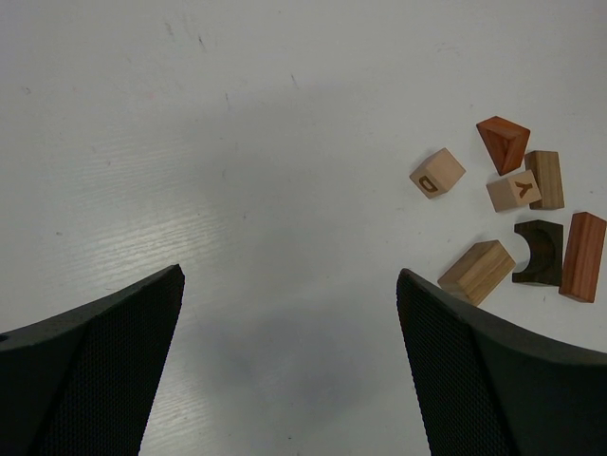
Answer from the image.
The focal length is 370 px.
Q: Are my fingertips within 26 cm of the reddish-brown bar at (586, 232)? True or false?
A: False.
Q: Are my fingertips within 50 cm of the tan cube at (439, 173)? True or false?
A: True.
